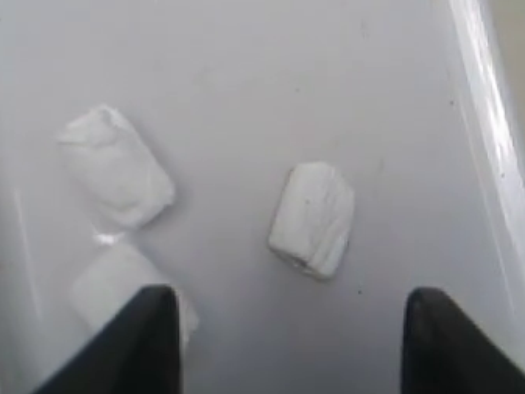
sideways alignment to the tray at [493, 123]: Right 7 cm.
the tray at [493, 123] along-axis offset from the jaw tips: 15 cm.
